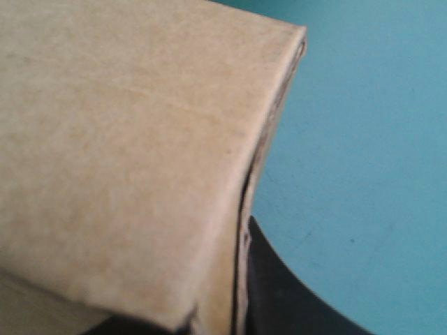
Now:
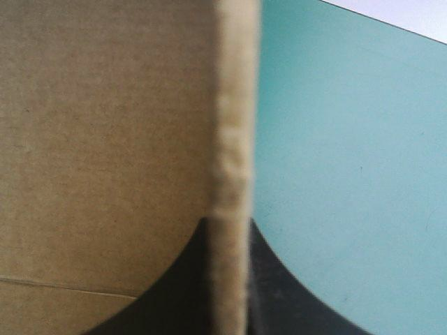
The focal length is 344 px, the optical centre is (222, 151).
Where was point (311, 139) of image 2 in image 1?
[352, 46]
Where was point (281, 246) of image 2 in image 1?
[312, 160]
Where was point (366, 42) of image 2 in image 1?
out of view
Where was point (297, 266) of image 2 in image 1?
[331, 184]
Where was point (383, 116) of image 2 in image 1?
[432, 32]
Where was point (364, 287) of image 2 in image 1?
[406, 212]
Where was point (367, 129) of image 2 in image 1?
[414, 44]
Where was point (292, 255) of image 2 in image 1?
[324, 172]
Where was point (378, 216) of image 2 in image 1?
[424, 137]
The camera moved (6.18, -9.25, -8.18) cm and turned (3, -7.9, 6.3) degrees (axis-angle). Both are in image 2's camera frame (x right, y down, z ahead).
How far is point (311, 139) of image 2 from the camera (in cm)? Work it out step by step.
Same point in image 1: (352, 46)
Lens distortion: small
With the camera's turn undone = (352, 46) rotated by (-3, 7.9, -6.3) degrees = (395, 43)
Parallax in y = 43 - 139 = -96 px
Pixels from centre = 43 - 151 = -108 px
Depth = (focal length * move down - pixels from centre * move ahead) / parallax = (344 * (-9.25) - (-108) * (-8.18)) / (-96) = (-3182 - 883.44) / (-96) = -4065.44 / (-96) = 42.3 cm
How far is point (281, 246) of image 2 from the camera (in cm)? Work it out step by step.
Same point in image 1: (312, 160)
Lens distortion: small
With the camera's turn undone = (312, 160) rotated by (-3, 7.9, -6.3) degrees = (367, 166)
Parallax in x = 367 - 281 = 86 px
Pixels from centre = 367 - 222 = 145 px
Depth = (focal length * move right - pixels from centre * move ahead) / parallax = (344 * 6.18 - 145 * (-8.18)) / 86 = (2125.92 - (-1186.1)) / 86 = 3312.02 / 86 = 38.5 cm
